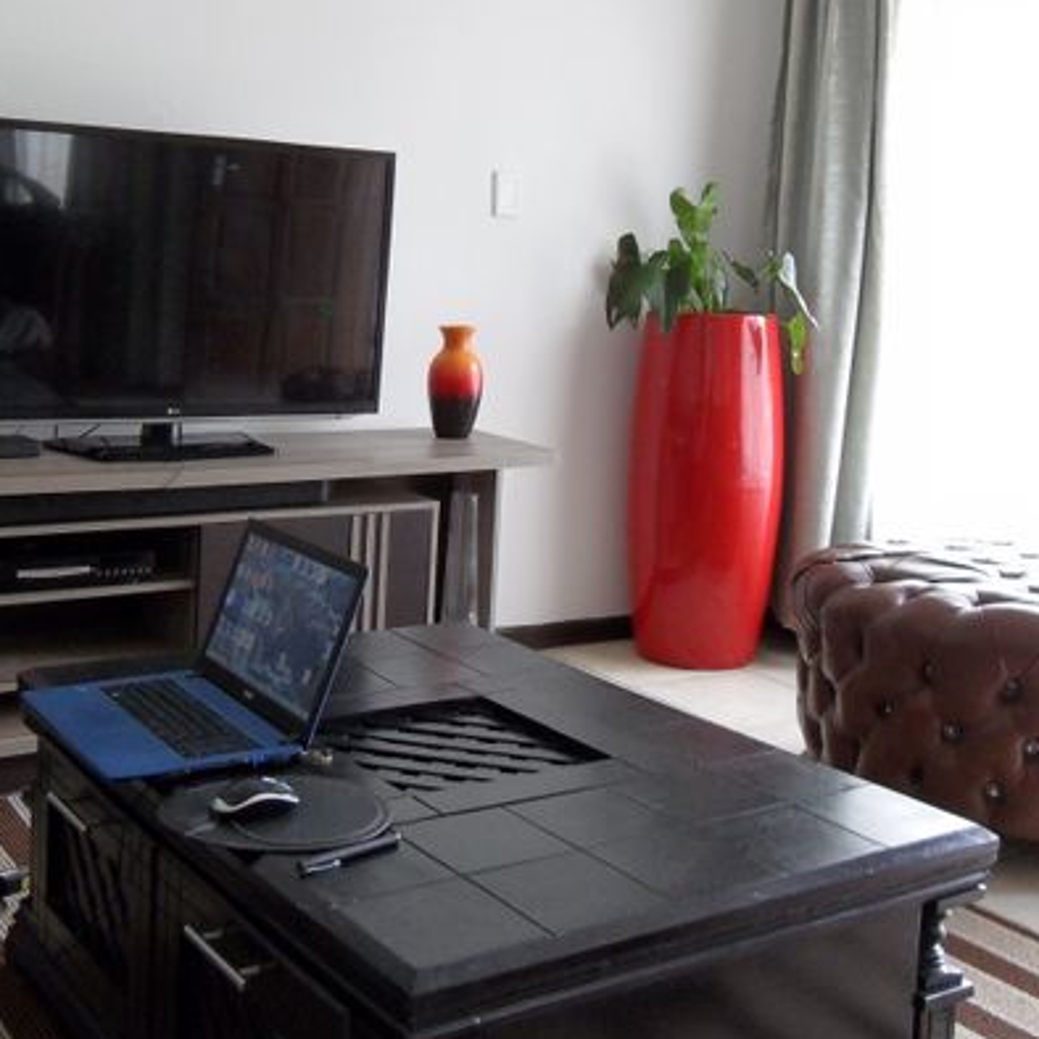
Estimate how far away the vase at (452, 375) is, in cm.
379.2
